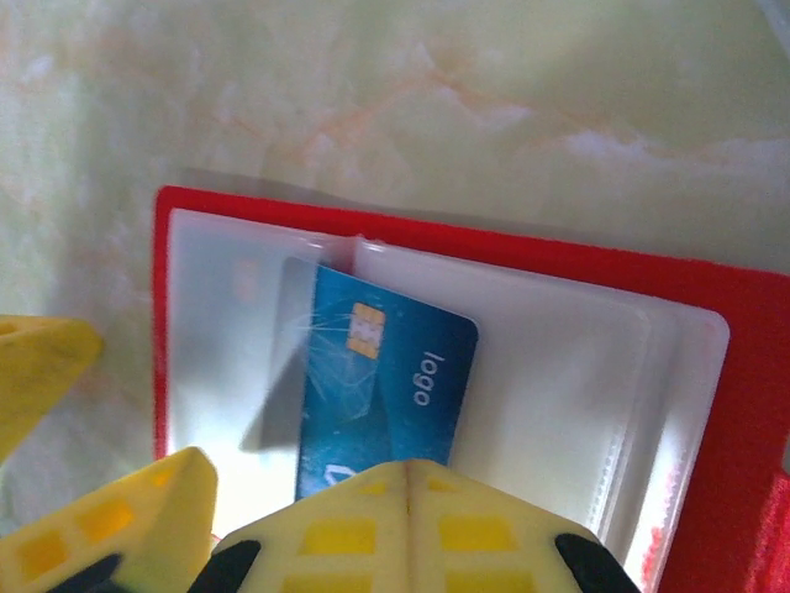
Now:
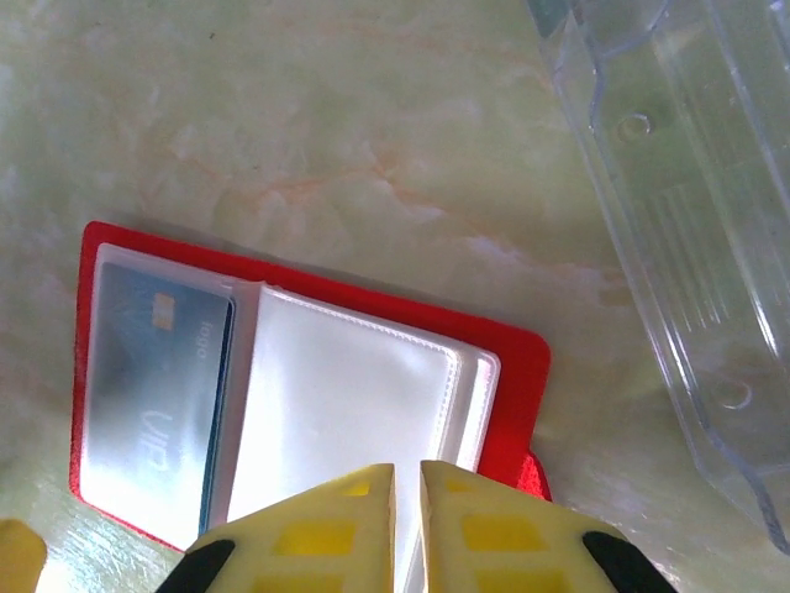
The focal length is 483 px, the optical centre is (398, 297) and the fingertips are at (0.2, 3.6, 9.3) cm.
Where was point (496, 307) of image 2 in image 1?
[622, 227]
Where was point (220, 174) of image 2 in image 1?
[263, 130]
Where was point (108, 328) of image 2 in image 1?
[186, 305]
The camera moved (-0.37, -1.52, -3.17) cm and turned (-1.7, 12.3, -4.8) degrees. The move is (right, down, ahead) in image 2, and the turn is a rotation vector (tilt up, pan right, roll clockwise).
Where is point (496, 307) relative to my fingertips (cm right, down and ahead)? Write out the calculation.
Match in image 1: (622, 227)
Lens distortion: small
With the camera's turn undone = (622, 227) rotated by (1.7, -12.3, 4.8) degrees = (512, 231)
Disparity in y = 231 − 307 = -76 px
Pixels from centre = 231 − 297 = -66 px
Depth = (focal length × move down − pixels from centre × move ahead) / disparity = (483 × (-1.52) − (-66) × (-3.17)) / (-76) = (-734.16 − 209.22) / (-76) = -943.38 / (-76) = 12.4 cm
Right of the camera = (x − centre x) × depth / focal length = (496 − 398) × 12.4 / 483 = 2.5 cm
Down from the camera = (y − centre y) × depth / focal length = (307 − 297) × 12.4 / 483 = 0.3 cm
From the fingertips = (right, down, depth) − fingertips = (2.5, 0.3, 12.4) − (0.2, 3.6, 9.3) = (2.3, -3.3, 3.1) cm
If I closed now, would that point be between the fingertips? no
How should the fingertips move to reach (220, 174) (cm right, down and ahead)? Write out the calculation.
Match in image 1: (263, 130)
Lens distortion: small
With the camera's turn undone = (263, 130) rotated by (1.7, -12.3, 4.8) degrees = (157, 82)
Disparity in y = 82 − 174 = -92 px
Pixels from centre = 82 − 297 = -215 px
Depth = (focal length × move down − pixels from centre × move ahead) / disparity = (483 × (-1.52) − (-215) × (-3.17)) / (-92) = (-734.16 − 681.55) / (-92) = -1415.71 / (-92) = 15.4 cm
Right of the camera = (x − centre x) × depth / focal length = (220 − 398) × 15.4 / 483 = -5.7 cm
Down from the camera = (y − centre y) × depth / focal length = (174 − 297) × 15.4 / 483 = -3.9 cm
From the fingertips = (right, down, depth) − fingertips = (-5.7, -3.9, 15.4) − (0.2, 3.6, 9.3) = (-5.9, -7.5, 6.1) cm
If I closed now, would that point be between the fingertips? no
